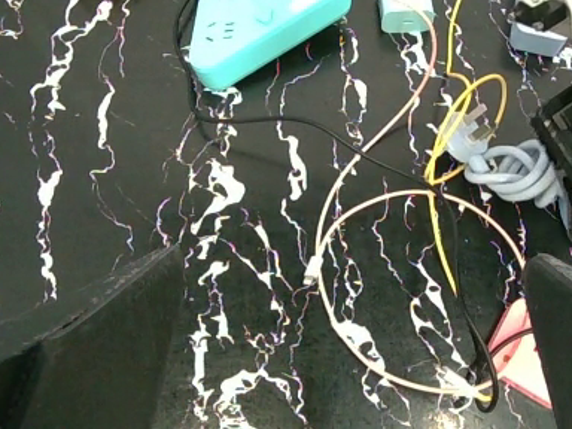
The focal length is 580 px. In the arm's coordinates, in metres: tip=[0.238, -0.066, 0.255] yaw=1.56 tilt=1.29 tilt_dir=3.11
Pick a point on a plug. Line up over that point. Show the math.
Plug: pixel (471, 137)
Spot straight below the gripper: (336, 373)
Error right in the image ~ 0.092 m
Error up in the image ~ 0.162 m
Image right, in the arm's axes = (cos(yaw), sin(yaw)) = (cos(1.56), sin(1.56)) = (0.011, 1.000)
Image up, in the arm's axes = (-sin(yaw), cos(yaw)) = (-1.000, 0.011)
Move = error right * image right + error up * image up = 0.092 * (0.011, 1.000) + 0.162 * (-1.000, 0.011) = (-0.161, 0.094) m
Target = tip + move = (0.238, -0.066) + (-0.161, 0.094) = (0.077, 0.028) m
Length of the move = sqrt((-0.161)**2 + 0.094**2) = 0.186 m
Lined up already (within 0.02 m)? 0.186 >= 0.02, so no
